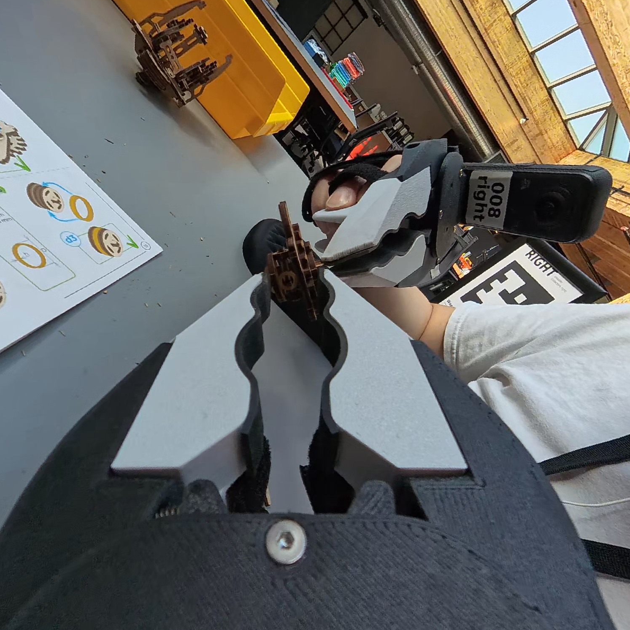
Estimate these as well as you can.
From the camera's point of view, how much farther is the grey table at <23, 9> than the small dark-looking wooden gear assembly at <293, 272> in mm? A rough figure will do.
97
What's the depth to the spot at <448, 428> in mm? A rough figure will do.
73
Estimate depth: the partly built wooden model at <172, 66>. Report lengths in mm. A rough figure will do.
313
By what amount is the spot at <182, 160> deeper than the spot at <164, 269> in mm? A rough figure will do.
92
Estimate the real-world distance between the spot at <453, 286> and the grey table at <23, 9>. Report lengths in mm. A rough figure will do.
914
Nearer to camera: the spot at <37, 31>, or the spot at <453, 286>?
spot at <37, 31>
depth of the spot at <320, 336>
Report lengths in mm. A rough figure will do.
326
